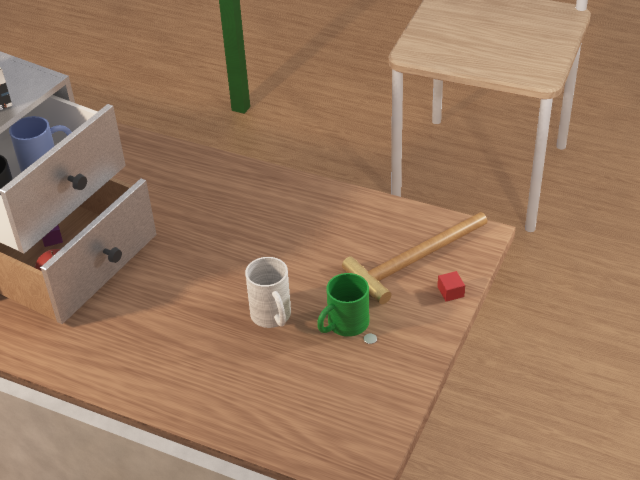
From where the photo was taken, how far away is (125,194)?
1.86m

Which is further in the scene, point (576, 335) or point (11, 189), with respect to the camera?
point (576, 335)

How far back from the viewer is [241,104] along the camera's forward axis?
3.28 metres

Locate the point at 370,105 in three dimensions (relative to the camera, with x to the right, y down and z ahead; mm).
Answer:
(157, -417, 3316)

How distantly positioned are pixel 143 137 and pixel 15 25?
1.76 meters

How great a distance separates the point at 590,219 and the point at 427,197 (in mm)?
446

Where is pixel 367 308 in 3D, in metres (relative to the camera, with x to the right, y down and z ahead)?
(0.079, 0.114, 1.777)

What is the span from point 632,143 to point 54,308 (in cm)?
194.2

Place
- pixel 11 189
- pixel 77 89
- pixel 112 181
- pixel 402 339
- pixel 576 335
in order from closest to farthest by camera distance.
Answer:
1. pixel 11 189
2. pixel 402 339
3. pixel 112 181
4. pixel 576 335
5. pixel 77 89

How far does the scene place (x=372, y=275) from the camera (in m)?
1.86

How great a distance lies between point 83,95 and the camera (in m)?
3.42

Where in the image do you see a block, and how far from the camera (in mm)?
[451,286], 1829 mm

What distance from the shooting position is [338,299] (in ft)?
5.98

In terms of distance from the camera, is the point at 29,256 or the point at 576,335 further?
the point at 576,335

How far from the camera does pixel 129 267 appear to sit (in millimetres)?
1937

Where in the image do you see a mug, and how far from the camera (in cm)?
(268, 298), 176.7 cm

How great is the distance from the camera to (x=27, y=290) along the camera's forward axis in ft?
5.97

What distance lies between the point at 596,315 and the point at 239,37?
4.278ft

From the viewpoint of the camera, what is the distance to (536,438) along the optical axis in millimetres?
2370
